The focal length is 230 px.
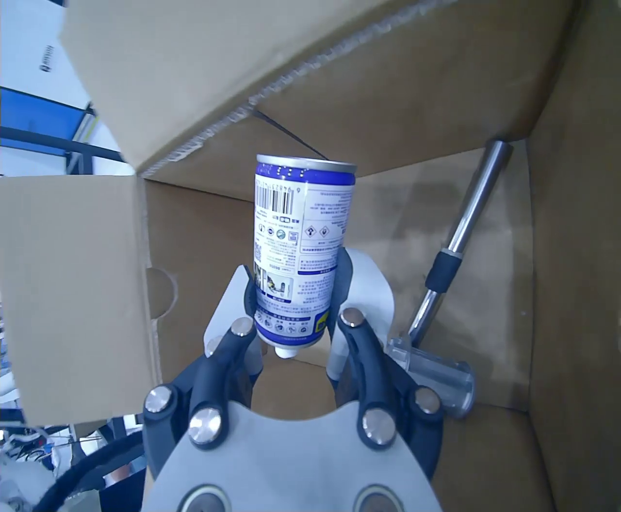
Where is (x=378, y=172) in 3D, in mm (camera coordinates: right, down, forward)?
(77, -85, 235)

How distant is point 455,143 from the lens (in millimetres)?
179

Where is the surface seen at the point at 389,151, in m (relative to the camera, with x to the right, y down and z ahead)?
(0.072, -0.087, 0.191)

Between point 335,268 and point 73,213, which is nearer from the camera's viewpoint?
point 335,268

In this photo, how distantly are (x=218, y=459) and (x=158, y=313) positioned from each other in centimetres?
20.4

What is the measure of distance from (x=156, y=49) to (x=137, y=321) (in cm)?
22.0

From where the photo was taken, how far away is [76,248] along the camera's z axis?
209mm

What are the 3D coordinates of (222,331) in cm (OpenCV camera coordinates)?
(-3.3, 3.1, 9.8)

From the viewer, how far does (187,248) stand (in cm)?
25.0

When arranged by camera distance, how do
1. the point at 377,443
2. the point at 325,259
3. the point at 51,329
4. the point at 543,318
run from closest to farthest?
the point at 377,443
the point at 325,259
the point at 543,318
the point at 51,329

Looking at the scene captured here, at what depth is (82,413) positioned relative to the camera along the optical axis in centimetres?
22.0

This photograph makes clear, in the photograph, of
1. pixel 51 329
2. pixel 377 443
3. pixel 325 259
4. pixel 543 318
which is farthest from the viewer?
pixel 51 329

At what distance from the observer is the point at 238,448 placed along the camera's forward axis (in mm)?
64

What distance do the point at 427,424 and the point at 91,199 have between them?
11.17 inches

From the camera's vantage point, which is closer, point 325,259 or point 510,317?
point 325,259

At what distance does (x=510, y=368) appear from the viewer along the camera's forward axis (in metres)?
0.183

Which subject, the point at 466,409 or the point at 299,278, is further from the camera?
the point at 466,409

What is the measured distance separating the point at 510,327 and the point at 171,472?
0.774 feet

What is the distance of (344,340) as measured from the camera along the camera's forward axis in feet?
0.305

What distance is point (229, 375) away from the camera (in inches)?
3.13

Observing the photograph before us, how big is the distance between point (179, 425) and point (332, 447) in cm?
4.6

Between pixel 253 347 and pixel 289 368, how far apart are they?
0.234m

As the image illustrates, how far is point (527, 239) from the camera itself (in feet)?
0.567
